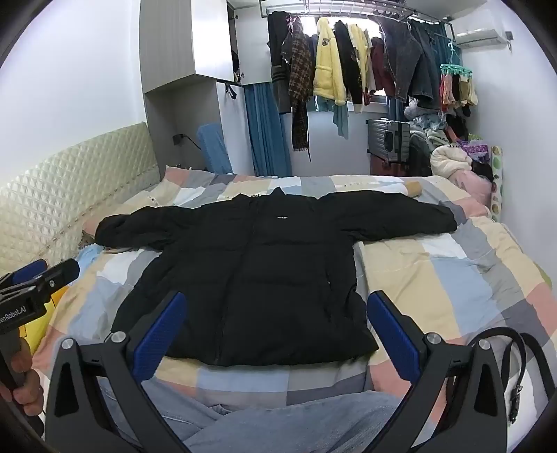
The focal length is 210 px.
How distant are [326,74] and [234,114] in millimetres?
993

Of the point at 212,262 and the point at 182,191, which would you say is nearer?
the point at 212,262

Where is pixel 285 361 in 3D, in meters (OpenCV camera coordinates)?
(0.018, 0.220, 0.312)

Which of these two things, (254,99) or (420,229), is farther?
(254,99)

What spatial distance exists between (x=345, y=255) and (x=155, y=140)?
1.579 meters

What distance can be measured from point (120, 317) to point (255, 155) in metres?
2.281

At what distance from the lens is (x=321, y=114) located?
7.049 feet

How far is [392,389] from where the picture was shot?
0.239m

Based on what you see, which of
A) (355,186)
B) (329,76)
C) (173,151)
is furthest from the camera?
(173,151)

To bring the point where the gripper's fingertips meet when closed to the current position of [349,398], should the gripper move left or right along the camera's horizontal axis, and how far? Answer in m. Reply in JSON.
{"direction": "right", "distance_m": 0.091}

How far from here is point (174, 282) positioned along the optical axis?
1.622 ft

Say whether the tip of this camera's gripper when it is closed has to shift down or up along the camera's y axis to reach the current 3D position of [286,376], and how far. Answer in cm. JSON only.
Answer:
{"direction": "down", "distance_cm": 21.4}

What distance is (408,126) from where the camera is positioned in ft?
5.114

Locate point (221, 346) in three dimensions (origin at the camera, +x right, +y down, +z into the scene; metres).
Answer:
(-0.099, 0.213, 0.344)

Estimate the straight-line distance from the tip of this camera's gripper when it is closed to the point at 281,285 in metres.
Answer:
0.319

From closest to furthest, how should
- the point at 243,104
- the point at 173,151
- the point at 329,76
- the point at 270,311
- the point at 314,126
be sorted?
the point at 270,311
the point at 329,76
the point at 173,151
the point at 243,104
the point at 314,126

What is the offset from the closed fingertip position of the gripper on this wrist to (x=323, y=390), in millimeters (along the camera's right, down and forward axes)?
(80, 229, 147)

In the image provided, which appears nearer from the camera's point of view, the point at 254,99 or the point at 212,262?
the point at 212,262

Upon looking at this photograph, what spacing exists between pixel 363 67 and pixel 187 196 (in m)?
1.457

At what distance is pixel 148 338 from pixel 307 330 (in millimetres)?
316

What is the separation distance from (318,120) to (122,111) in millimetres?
1988

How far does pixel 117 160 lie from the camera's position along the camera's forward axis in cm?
100.6

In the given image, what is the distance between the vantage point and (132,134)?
1.098m

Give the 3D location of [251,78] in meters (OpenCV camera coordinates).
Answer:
(-0.253, -1.651, 1.913)

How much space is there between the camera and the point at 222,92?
59.54 inches

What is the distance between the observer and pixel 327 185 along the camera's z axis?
1.009 meters

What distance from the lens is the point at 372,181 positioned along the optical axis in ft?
3.334
